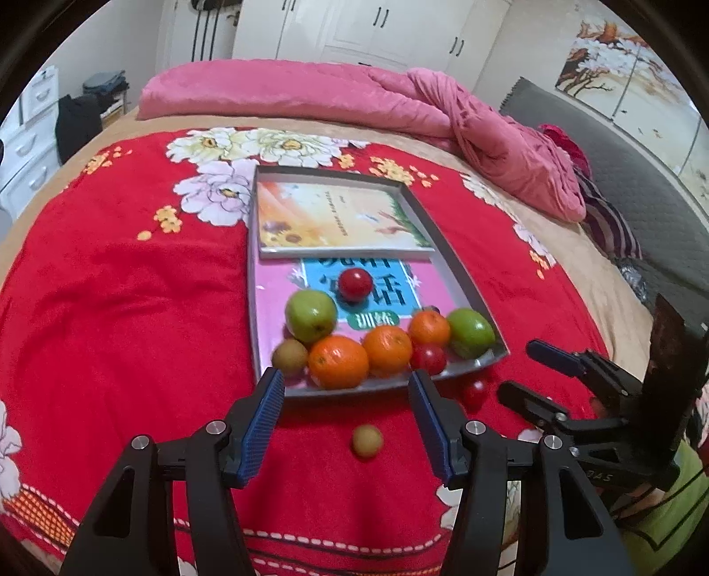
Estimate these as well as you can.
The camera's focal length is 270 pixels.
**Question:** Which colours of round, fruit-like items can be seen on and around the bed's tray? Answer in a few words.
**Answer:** Red, orange, green and brown

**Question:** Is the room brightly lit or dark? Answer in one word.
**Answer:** Bright

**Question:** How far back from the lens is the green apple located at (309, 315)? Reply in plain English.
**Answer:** The distance from the camera to the green apple located at (309, 315) is 18.6 centimeters.

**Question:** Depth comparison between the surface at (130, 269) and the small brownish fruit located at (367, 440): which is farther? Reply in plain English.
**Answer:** Between the surface at (130, 269) and the small brownish fruit located at (367, 440), the more distant from the lens is the surface at (130, 269).

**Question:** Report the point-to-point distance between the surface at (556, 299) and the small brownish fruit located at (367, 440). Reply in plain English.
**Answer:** The vector from the surface at (556, 299) to the small brownish fruit located at (367, 440) has a length of 39.3 centimeters.

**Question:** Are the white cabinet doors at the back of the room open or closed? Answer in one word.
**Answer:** Closed

